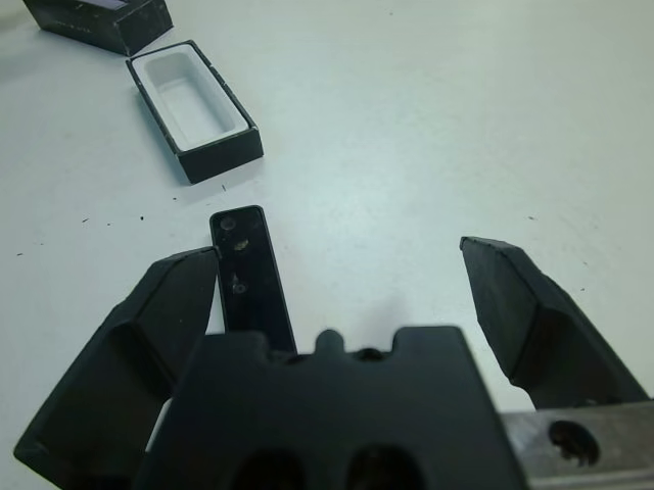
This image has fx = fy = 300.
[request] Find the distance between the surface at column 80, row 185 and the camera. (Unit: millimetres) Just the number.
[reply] 183
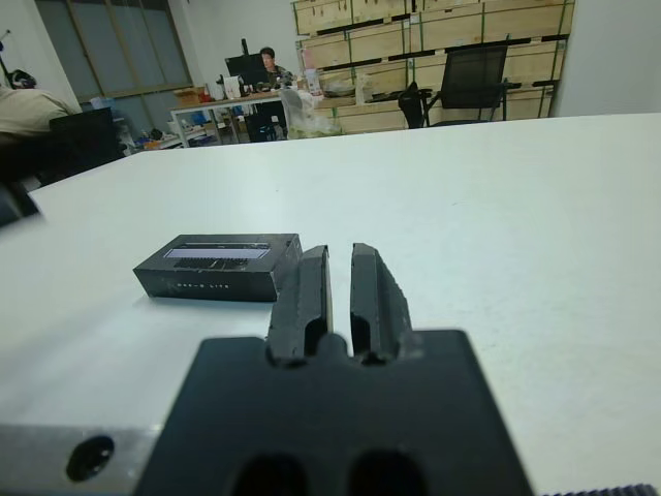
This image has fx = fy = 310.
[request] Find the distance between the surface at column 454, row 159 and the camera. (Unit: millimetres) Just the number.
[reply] 445
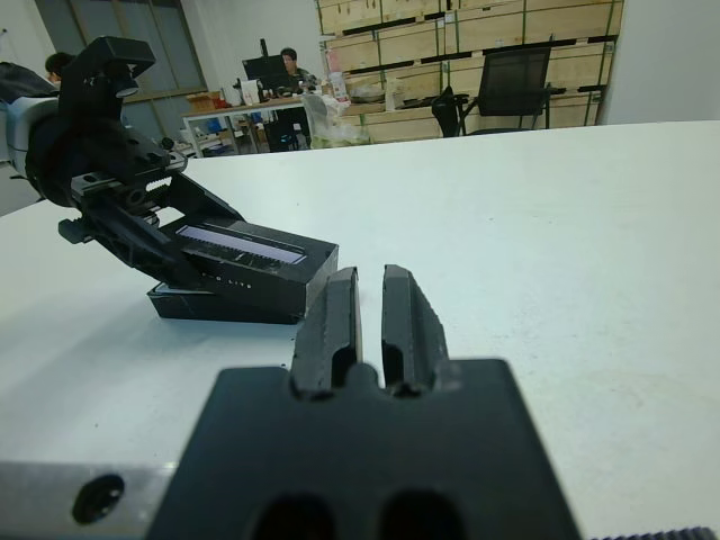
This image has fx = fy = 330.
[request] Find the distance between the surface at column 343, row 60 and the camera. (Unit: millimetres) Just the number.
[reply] 2789
